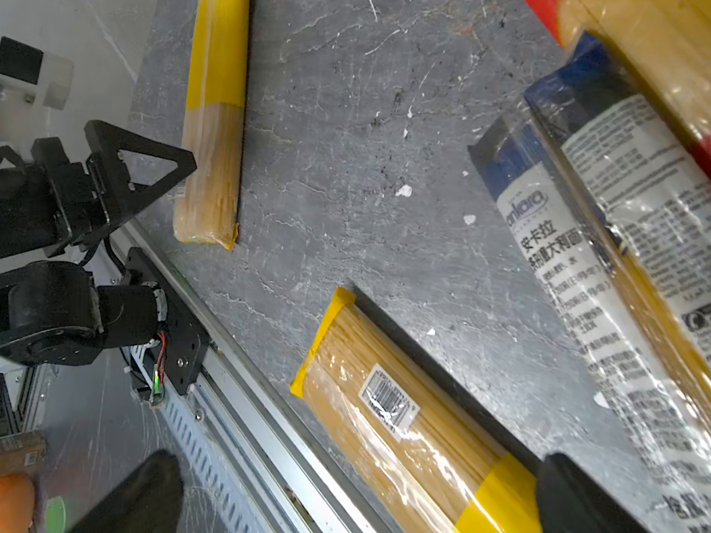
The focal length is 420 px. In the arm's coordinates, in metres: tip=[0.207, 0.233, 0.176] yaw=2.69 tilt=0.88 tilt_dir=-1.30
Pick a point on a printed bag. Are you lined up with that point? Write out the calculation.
Printed bag: at (694, 342)
Spot straight below the gripper: (548, 369)
Gap right in the image ~ 0.063 m
Gap up in the image ~ 0.019 m
Image right, in the arm's axes = (cos(yaw), sin(yaw)) = (cos(2.69), sin(2.69)) = (-0.900, 0.436)
Image up, in the arm's axes = (-sin(yaw), cos(yaw)) = (-0.436, -0.900)
Move = gap right * image right + gap up * image up = 0.063 * (-0.900, 0.436) + 0.019 * (-0.436, -0.900) = (-0.065, 0.010) m
New position = tip + move = (0.207, 0.233) + (-0.065, 0.010) = (0.142, 0.243) m
Length of the move = sqrt((-0.065)**2 + 0.010**2) = 0.066 m
Lined up (within 0.02 m)? 0.066 >= 0.02, so no
